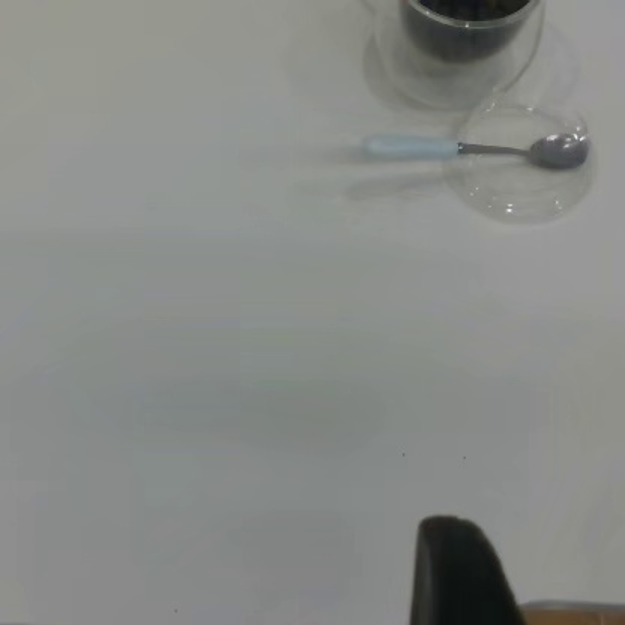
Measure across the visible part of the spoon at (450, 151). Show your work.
Actual size ≈ 13.4 cm
Edge pixels: (365, 151), (588, 151)
Size in the image = 588 - 365 = 223 px
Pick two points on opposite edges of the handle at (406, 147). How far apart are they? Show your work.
Actual size ≈ 5.8 cm
Edge pixels: (364, 147), (458, 147)
Size in the image = 458 - 364 = 94 px
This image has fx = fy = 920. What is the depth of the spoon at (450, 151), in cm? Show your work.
Depth = focal length · actual size / size in the image = 920 · 13.4 / 223 = 55.3 cm
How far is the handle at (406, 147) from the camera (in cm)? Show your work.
Depth = focal length · actual size / size in the image = 920 · 5.8 / 94 = 56.8 cm
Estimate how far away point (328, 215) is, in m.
0.556
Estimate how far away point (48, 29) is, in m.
0.621
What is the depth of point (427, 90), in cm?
59.2
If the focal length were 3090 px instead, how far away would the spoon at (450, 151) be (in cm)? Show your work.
Depth = focal length · actual size / size in the image = 3090 · 13.4 / 223 = 185.7 cm
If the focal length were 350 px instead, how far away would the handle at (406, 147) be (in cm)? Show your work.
Depth = focal length · actual size / size in the image = 350 · 5.8 / 94 = 21.6 cm
